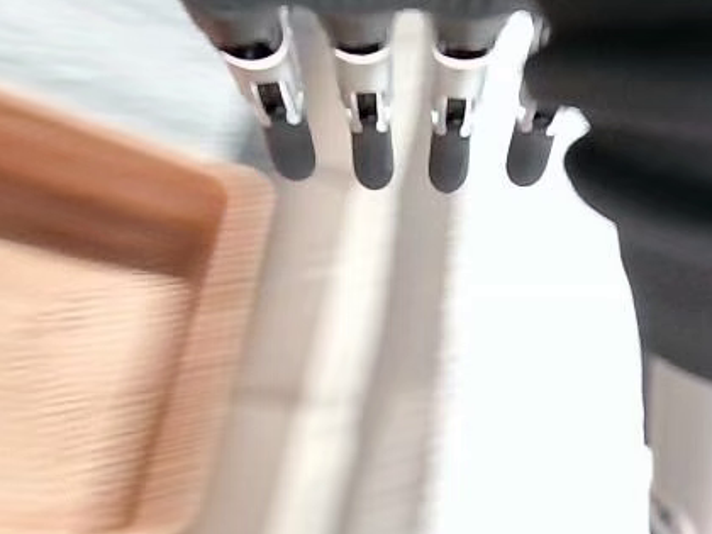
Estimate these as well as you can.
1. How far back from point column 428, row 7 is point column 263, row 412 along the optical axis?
approximately 0.365 metres
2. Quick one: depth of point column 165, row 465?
approximately 0.420 metres
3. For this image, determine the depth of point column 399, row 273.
approximately 0.470 metres
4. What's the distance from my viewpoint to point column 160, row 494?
approximately 0.407 metres
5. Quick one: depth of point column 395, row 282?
approximately 0.466 metres
